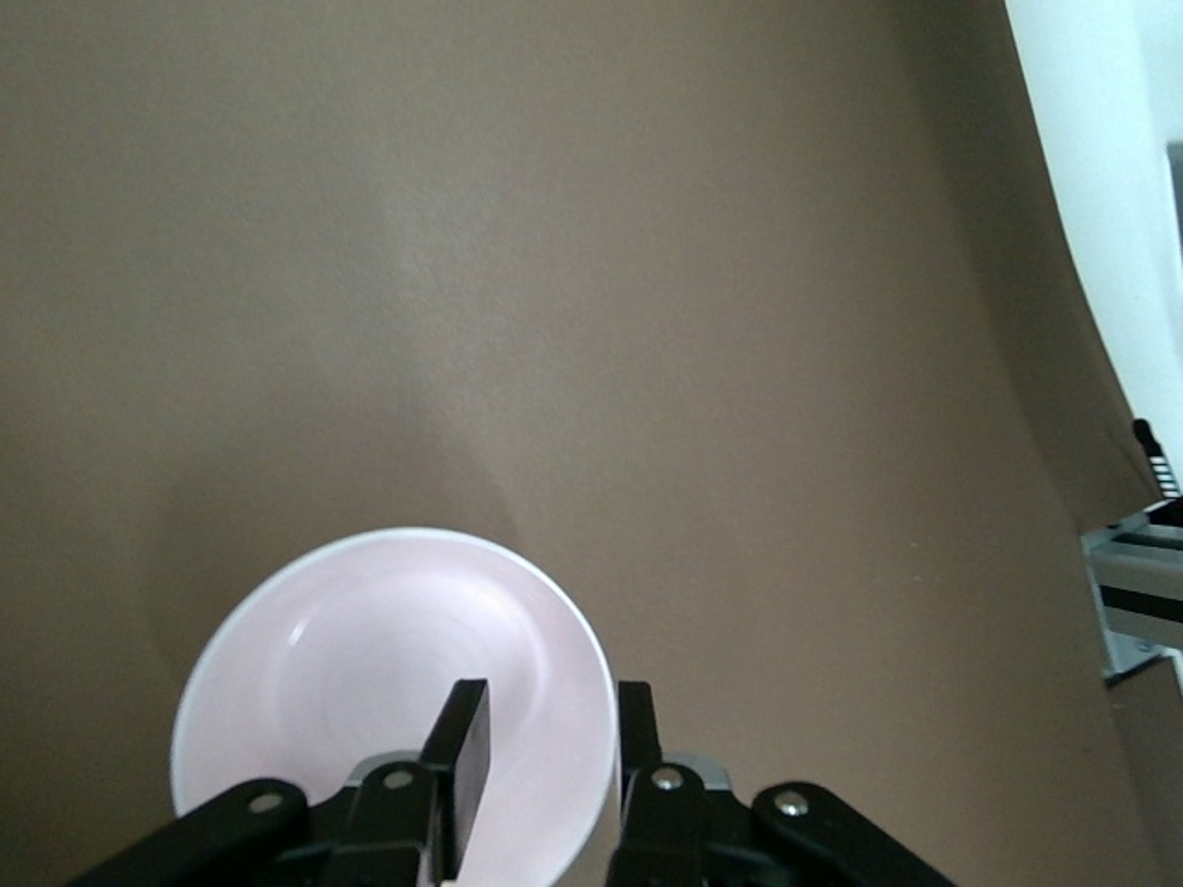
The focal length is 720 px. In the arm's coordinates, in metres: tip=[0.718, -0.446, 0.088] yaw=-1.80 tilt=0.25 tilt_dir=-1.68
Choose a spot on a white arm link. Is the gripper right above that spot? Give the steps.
White arm link: pixel (1109, 204)
Where the gripper would land: (509, 624)
Gap right in the picture ≈ 0.290 m
Gap up in the picture ≈ 0.162 m
Picture right, in the arm's axes = (cos(yaw), sin(yaw)) = (cos(-1.80), sin(-1.80)) = (-0.227, -0.974)
Picture up, in the arm's axes = (-sin(yaw), cos(yaw)) = (0.974, -0.227)
Move = gap right × picture right + gap up × picture up = 0.290 × (-0.227, -0.974) + 0.162 × (0.974, -0.227) = (0.092, -0.319) m
Target = tip + move = (0.718, -0.446) + (0.092, -0.319) = (0.810, -0.765) m
Length of the move = √(0.092² + (-0.319)²) = 0.332 m
Lined up (within 0.02 m)? 0.332 ≥ 0.02, so no
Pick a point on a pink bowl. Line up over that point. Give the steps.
Pink bowl: pixel (352, 675)
Where the gripper would land: (509, 624)
Gap right in the picture ≈ -0.051 m
Gap up in the picture ≈ -0.013 m
Picture right, in the arm's axes = (cos(yaw), sin(yaw)) = (cos(-1.80), sin(-1.80)) = (-0.227, -0.974)
Picture up, in the arm's axes = (-sin(yaw), cos(yaw)) = (0.974, -0.227)
Move = gap right × picture right + gap up × picture up = -0.051 × (-0.227, -0.974) + (-0.013) × (0.974, -0.227) = (-0.001, 0.053) m
Target = tip + move = (0.718, -0.446) + (-0.001, 0.053) = (0.717, -0.393) m
Length of the move = √((-0.001)² + 0.053²) = 0.053 m
Lined up before the move (within 0.02 m)? 0.053 ≥ 0.02, so no
